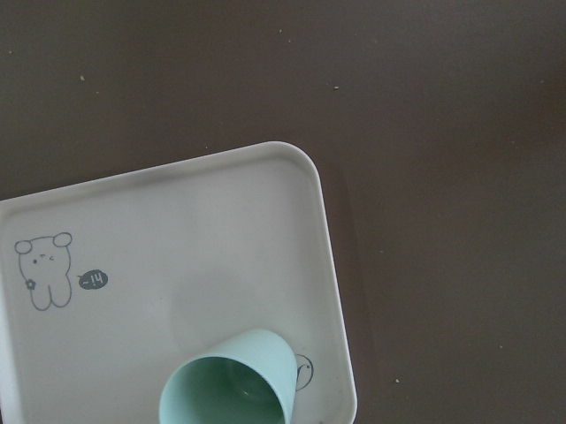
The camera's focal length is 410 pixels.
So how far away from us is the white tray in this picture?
33.8 cm

